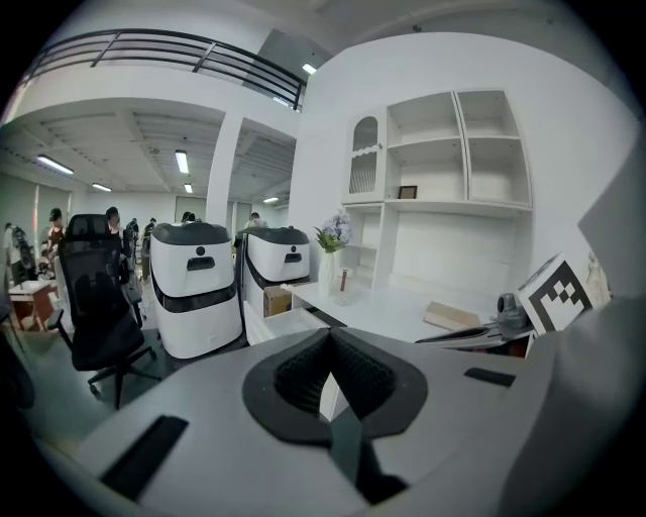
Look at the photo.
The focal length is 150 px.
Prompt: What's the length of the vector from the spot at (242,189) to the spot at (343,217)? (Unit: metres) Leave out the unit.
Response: 5.16

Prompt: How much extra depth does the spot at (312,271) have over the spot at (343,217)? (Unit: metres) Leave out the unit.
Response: 0.95

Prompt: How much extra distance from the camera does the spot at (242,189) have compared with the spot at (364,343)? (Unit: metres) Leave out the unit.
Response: 4.35

